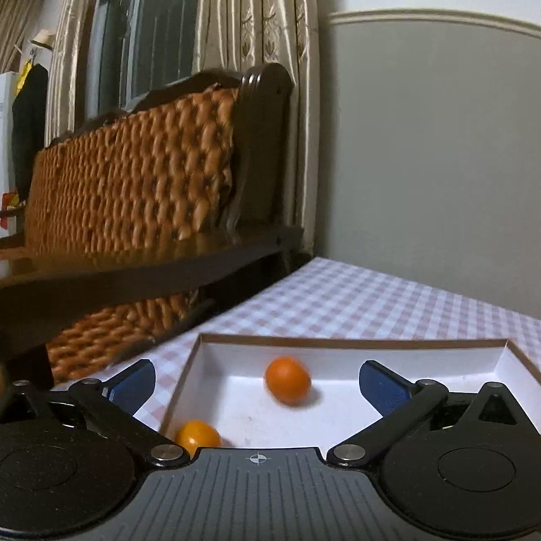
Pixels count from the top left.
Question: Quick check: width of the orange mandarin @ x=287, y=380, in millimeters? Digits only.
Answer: 43

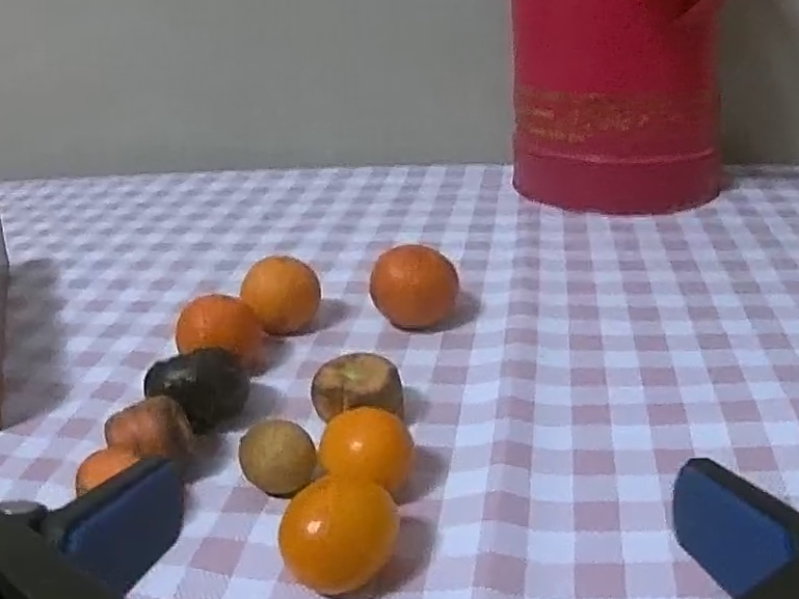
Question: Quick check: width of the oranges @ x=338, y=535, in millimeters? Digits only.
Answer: 34

